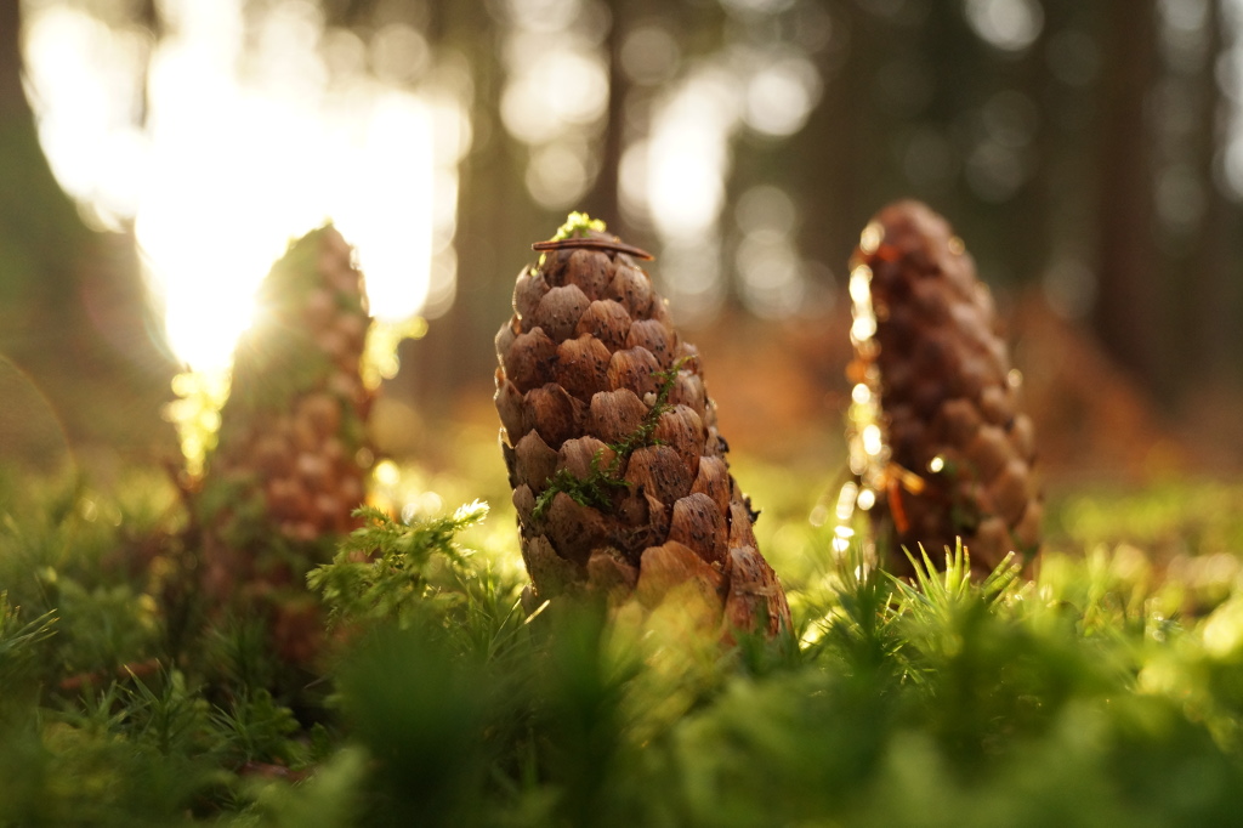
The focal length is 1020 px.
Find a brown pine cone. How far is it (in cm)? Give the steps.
Position in the image: (290, 426)
Edges: (253, 594), (334, 228)
Size in the image = sqrt((334 - 253)**2 + (594 - 228)**2) = 375 px
Real size ~ 9.5 cm
Depth = focal length * real size / size in the image = 1020 * 9.5 / 375 = 25.8 cm
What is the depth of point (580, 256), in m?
0.203
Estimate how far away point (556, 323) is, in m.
0.197
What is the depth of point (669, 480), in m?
0.191
